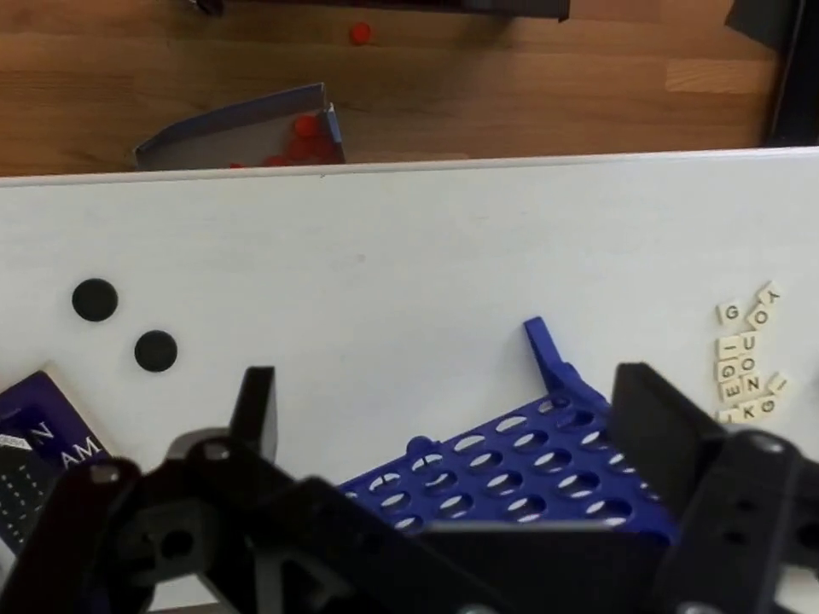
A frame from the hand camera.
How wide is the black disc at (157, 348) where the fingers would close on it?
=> Roughly 0.031 m.
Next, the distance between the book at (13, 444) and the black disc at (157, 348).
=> Roughly 0.117 m.
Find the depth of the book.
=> Roughly 0.427 m.
